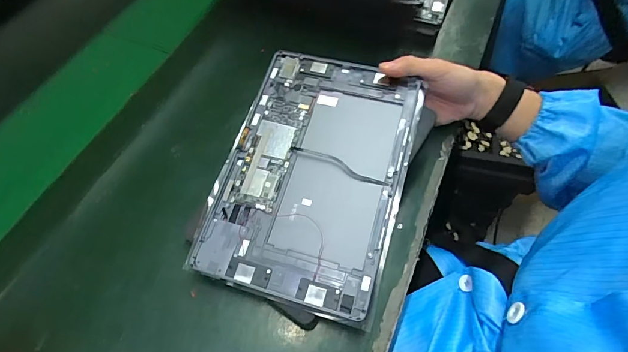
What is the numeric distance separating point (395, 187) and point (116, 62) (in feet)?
1.413

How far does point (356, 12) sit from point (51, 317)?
1.679ft

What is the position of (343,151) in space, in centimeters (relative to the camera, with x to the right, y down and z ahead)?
(3.0, -2.5, 37.5)

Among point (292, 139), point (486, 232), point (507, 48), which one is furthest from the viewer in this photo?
point (486, 232)

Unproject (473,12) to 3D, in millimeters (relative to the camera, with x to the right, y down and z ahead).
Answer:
(232, -238, 535)

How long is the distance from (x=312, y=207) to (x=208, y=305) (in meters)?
0.137

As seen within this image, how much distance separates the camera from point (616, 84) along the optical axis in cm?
120.5

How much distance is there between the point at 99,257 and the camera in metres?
0.387

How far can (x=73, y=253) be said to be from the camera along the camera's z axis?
1.276ft

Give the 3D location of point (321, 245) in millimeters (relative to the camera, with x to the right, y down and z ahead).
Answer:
(7, 65, 343)

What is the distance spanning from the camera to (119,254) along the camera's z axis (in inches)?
15.27

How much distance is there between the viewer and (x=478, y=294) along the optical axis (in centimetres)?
40.9

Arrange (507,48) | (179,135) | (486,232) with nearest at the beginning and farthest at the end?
1. (179,135)
2. (507,48)
3. (486,232)

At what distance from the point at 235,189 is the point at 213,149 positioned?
0.348 feet

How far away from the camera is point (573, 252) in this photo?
0.307 m

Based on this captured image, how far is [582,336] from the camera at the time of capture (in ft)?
0.852

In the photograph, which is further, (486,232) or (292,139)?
(486,232)

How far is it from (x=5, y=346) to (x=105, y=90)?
35.1 cm

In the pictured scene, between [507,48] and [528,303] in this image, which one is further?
[507,48]

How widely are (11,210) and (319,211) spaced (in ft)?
1.604

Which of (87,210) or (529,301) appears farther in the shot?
(87,210)

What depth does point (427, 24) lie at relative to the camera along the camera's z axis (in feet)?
1.637

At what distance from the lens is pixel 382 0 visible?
47.4cm
